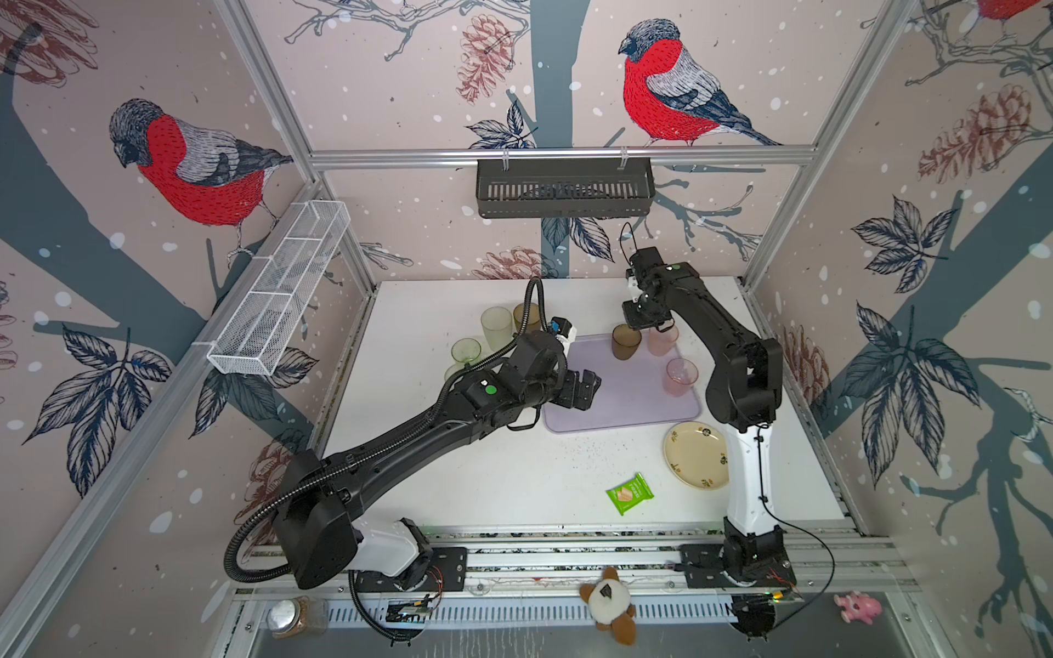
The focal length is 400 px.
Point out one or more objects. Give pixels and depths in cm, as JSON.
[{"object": "pink smooth glass", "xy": [676, 383], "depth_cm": 92.2}, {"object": "black corrugated cable hose", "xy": [515, 341], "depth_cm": 58.3}, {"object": "cream patterned plate", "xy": [695, 453], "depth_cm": 87.3}, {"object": "lilac plastic tray", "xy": [632, 392], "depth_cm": 98.5}]
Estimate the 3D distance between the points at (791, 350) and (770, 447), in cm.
55.7
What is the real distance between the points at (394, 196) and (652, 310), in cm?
72.1
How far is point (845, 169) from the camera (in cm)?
94.4
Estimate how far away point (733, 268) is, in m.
1.224
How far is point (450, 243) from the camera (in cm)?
117.1
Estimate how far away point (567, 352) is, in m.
0.685
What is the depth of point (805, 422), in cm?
97.0
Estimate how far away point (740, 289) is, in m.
1.222
